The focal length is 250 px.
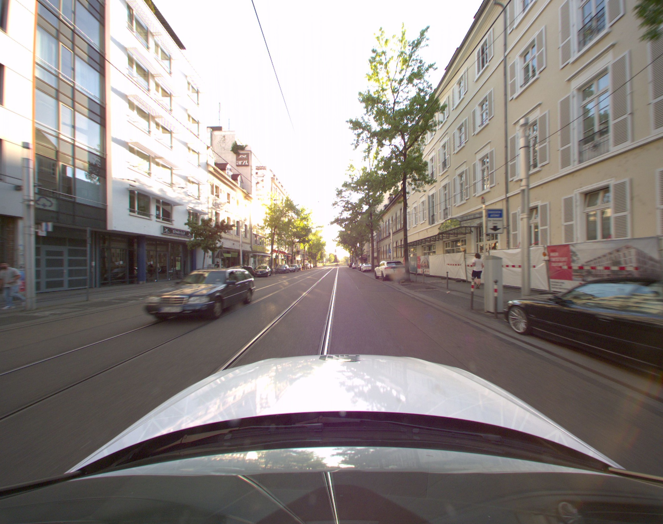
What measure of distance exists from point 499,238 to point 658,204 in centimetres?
700

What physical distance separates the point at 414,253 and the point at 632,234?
25200 millimetres

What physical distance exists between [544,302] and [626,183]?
6729mm

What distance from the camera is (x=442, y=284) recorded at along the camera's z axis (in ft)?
50.7

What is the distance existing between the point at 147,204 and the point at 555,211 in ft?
81.0

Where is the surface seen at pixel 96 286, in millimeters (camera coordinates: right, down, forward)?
(-15092, 1593, 15614)

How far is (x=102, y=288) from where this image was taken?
15632 millimetres

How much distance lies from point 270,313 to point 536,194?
12.7 meters

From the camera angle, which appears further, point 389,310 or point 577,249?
point 577,249

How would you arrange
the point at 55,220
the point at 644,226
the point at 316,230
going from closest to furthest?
1. the point at 644,226
2. the point at 55,220
3. the point at 316,230

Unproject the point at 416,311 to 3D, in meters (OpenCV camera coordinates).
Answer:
(2.47, 1.57, 7.69)

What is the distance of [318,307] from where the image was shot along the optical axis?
28.3ft

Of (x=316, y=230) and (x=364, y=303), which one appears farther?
(x=316, y=230)

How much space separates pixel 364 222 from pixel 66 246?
28572mm

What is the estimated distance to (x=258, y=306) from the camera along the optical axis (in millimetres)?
8828

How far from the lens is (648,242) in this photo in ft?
21.6

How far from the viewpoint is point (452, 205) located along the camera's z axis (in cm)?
1979

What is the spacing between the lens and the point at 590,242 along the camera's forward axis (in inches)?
319

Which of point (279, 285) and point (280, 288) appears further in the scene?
point (279, 285)

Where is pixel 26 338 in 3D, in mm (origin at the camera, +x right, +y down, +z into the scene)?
(-6785, 1682, 5442)

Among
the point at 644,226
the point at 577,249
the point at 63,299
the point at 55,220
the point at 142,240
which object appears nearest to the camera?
the point at 644,226

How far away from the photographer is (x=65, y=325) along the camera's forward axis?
6.69 meters

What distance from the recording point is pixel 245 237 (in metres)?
37.7
